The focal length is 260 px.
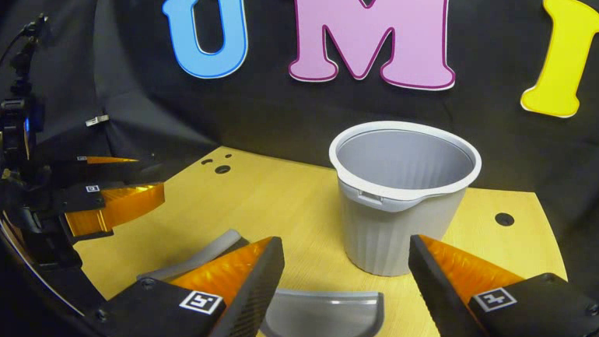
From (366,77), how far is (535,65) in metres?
0.357

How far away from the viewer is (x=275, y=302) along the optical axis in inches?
14.18

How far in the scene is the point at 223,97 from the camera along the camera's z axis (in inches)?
25.91

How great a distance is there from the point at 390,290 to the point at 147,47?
3.141 ft

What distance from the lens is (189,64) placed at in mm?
596

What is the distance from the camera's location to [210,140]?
840 mm

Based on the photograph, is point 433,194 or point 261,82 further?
point 261,82

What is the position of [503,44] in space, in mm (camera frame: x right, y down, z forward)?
(358, -241, 278)

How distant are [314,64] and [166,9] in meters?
0.489

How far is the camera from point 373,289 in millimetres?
364

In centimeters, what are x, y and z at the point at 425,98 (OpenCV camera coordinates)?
(25.1, -15.5, 43.3)

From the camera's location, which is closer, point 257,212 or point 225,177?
point 257,212

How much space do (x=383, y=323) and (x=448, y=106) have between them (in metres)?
0.468

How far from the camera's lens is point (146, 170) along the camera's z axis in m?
0.759

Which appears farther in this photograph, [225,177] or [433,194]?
[225,177]

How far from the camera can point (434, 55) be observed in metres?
0.360

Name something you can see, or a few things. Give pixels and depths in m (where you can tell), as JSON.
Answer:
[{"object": "broom", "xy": [201, 257], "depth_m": 0.394}, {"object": "dustpan", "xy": [321, 331]}, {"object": "desktop", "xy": [279, 199], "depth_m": 0.629}, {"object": "ribbed grey garbage bin", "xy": [398, 195], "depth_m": 0.246}]

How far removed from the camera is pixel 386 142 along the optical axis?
431 mm
